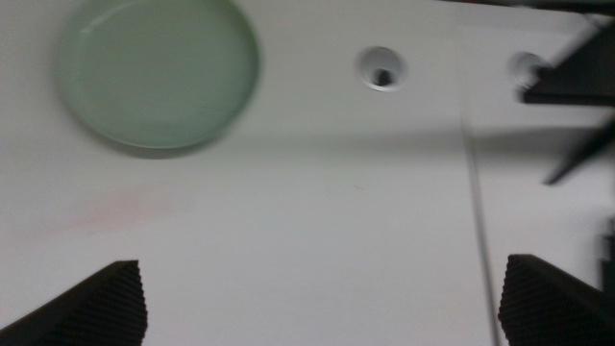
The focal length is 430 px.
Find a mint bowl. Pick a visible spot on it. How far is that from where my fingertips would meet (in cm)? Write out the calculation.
Where the fingertips would meet: pixel (327, 292), depth ≈ 11.9 cm
Mint bowl: pixel (158, 71), depth ≈ 42.7 cm
Ahead = object depth - fingertip depth = 42.7 - 11.9 = 30.8 cm
Right of the fingertips ≈ -14.8 cm
Down from the fingertips ≈ -13.4 cm
Straight-line distance = sqrt(ahead^2 + right^2 + down^2) = sqrt(30.8^2 + (-14.8)^2 + (-13.4)^2) = 36.7 cm
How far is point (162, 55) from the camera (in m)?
0.433
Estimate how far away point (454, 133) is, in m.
0.479
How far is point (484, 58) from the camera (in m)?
0.525
